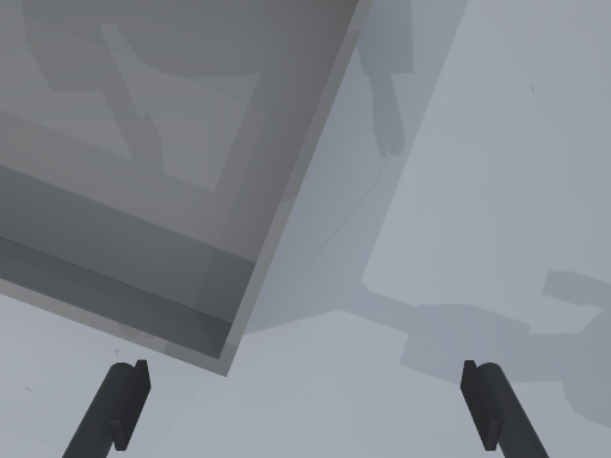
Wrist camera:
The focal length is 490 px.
Query: If I'm looking through this camera, how far away is the spot at (155, 402)? Round it. Tell me briefly.
Result: About 19 cm from the camera.
Query: Which is closer: the spot at (53, 268), the spot at (576, 186)? Tell me briefly.
Result: The spot at (53, 268) sits closer.
Query: Range to the bin at (160, 156)? Round it. Tell me briefly.
Result: Approximately 19 cm.
Query: Please tell me the depth of the spot at (493, 147) as seen from the camera. Round it. Tell me briefly.
Result: 20 cm, roughly.
Query: Give the depth of the spot at (499, 218) relative to the camera. Round it. Tell me briefly.
Result: About 20 cm.
